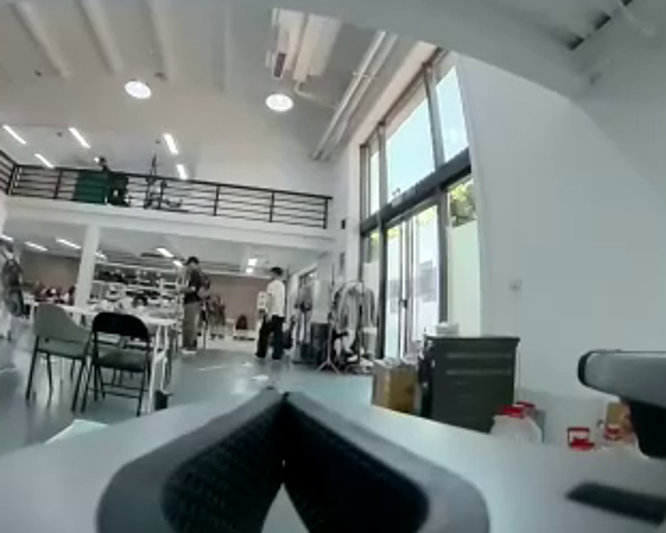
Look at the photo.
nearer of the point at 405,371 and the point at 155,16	the point at 405,371
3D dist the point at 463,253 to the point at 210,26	17.4 feet
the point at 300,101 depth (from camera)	20.3 feet
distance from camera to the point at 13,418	4.5 feet
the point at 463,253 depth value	11.3 feet
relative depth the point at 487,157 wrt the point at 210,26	-5.7 feet
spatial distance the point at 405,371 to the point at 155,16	20.9 feet
